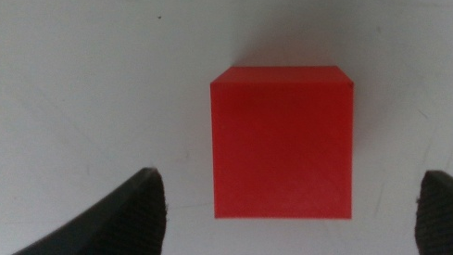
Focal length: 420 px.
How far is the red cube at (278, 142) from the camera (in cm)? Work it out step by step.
Real span ≈ 5.0 cm
Endpoints: (212, 142), (352, 142)
Span in pixels = 352 − 212 = 140 px
Distance from the camera = focal length × real span ÷ span in pixels = 420 × 5.0 ÷ 140 = 15.0 cm
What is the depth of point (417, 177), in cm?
20.0
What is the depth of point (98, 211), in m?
0.089
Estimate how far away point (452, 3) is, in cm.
18.5
